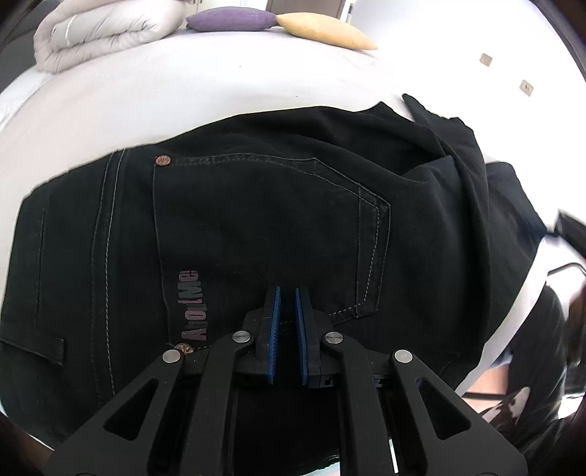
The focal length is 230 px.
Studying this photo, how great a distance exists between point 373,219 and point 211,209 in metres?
0.110

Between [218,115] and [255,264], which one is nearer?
[255,264]

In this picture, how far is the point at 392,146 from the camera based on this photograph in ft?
0.633

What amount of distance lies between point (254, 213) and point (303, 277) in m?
0.051

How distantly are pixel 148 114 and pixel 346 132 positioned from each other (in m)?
0.249

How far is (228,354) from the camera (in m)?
0.071

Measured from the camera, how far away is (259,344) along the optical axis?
81mm

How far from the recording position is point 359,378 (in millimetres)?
56

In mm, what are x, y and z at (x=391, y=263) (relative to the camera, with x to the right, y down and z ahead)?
(71, 17, 141)

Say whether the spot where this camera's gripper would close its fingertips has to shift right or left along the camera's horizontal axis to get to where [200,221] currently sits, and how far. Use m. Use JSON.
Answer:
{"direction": "left", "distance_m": 0.054}

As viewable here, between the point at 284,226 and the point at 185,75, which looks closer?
the point at 284,226

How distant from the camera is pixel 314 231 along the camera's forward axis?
14.5cm

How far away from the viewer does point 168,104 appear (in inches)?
9.52

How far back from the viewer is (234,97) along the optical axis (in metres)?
0.266

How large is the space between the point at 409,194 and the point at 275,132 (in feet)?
0.391

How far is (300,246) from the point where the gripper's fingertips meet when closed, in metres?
0.033

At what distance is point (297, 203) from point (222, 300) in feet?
0.252

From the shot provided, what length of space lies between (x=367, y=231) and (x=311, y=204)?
42 mm

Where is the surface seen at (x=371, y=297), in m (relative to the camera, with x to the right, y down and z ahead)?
(0.056, 0.039, 0.138)

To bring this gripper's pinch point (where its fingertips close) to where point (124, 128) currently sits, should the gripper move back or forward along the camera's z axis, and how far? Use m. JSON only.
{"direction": "forward", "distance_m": 0.076}

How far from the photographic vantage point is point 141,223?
13.3cm

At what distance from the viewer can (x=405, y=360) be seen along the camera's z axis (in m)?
0.063

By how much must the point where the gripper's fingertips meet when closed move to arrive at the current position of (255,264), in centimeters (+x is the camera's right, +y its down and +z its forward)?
(-1.8, -1.9, 0.5)

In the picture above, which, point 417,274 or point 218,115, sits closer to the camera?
point 417,274

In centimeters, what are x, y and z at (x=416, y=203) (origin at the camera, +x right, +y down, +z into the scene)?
(9.9, -2.7, 15.1)
